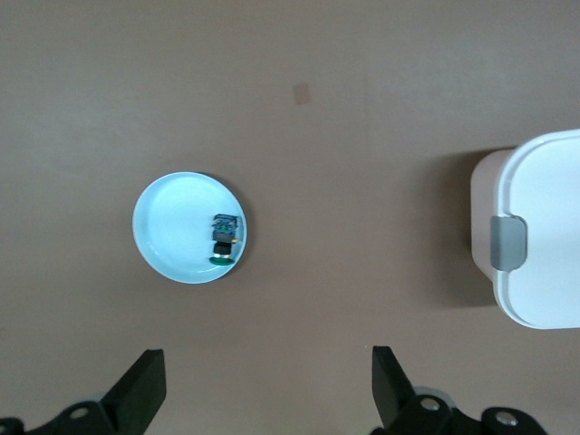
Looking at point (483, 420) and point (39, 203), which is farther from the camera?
point (39, 203)

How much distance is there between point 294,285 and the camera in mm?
592

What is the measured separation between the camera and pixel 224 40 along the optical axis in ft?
1.70

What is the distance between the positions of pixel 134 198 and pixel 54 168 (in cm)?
14.0

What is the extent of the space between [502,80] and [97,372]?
84.3 cm

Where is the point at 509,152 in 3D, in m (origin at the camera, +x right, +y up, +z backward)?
(0.274, 0.087, -0.439)

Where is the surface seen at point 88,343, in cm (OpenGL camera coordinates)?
(-37.5, -22.3, -63.8)

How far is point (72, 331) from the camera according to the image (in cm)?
63.5

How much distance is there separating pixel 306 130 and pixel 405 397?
1.536ft

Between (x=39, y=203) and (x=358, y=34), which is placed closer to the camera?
(x=358, y=34)

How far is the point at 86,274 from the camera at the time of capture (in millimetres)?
609

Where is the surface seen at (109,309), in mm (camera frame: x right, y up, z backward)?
(-327, -157, -622)

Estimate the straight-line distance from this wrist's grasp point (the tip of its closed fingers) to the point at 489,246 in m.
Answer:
0.36

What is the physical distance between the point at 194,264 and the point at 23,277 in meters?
0.32

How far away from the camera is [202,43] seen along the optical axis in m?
0.52

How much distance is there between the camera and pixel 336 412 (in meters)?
0.64

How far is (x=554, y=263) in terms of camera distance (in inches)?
15.97

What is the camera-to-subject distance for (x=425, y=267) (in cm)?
57.3

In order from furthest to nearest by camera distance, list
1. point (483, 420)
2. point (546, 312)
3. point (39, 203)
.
point (39, 203) → point (546, 312) → point (483, 420)

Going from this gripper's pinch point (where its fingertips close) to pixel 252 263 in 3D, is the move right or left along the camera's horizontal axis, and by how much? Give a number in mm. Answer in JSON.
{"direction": "left", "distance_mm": 57}

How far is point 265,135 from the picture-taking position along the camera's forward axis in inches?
21.36

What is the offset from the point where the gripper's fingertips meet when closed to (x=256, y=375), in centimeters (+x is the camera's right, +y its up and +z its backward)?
(-5.6, -21.7, -46.9)

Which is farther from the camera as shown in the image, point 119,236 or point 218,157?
point 119,236

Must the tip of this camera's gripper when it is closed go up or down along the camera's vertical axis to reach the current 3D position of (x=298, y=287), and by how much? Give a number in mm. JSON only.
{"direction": "down", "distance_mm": 49}

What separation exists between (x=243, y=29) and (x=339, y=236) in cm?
34.4

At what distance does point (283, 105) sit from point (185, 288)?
0.35 m

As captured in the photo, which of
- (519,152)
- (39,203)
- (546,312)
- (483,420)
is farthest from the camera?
(39,203)
